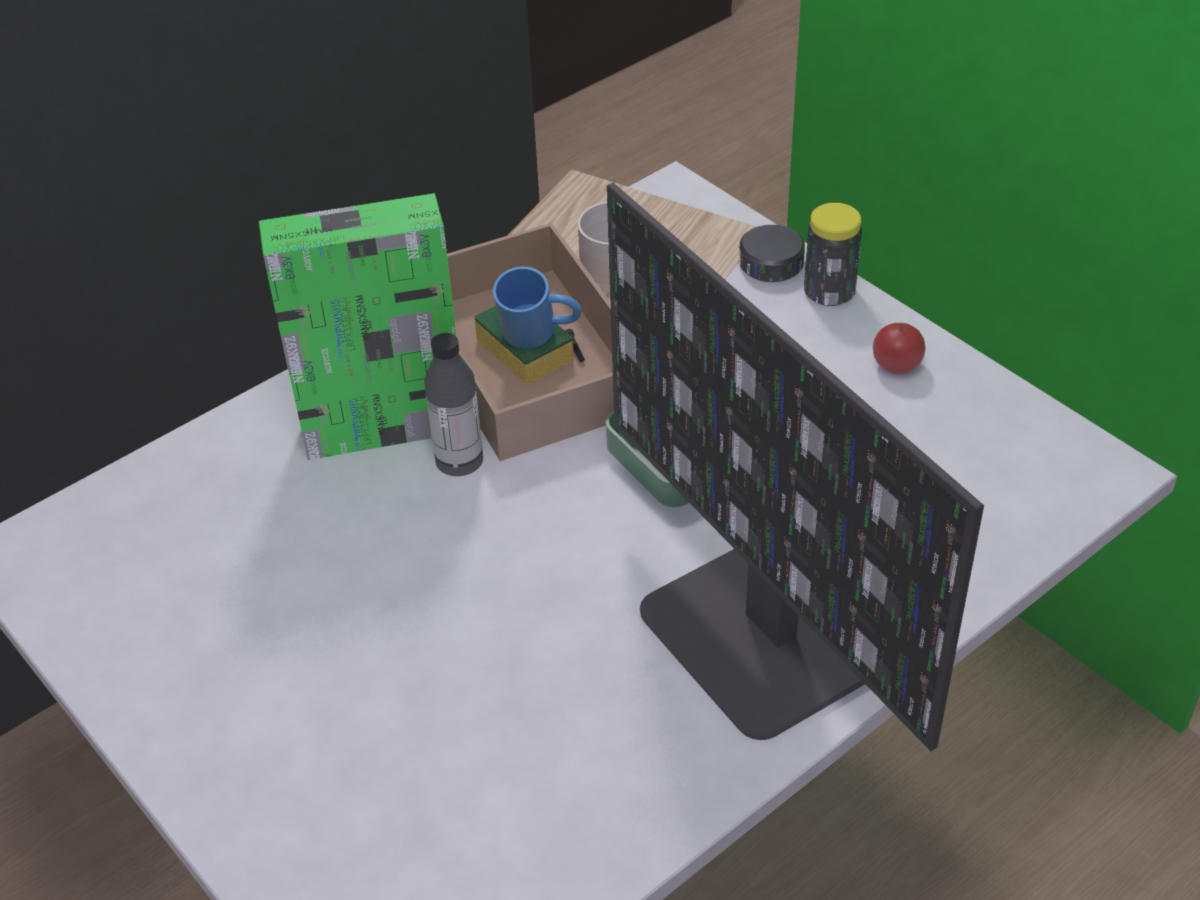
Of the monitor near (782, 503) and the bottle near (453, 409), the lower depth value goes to the monitor.
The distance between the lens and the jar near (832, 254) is 2.05 m.
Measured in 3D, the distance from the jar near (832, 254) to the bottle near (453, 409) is 0.53 m.
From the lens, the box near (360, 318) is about 1.82 m away.
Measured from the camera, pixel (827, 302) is 2.10 m away.
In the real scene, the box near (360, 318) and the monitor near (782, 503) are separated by 0.54 m, point to point.
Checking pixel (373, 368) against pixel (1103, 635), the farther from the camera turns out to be pixel (1103, 635).
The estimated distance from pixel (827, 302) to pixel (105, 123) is 0.94 m.
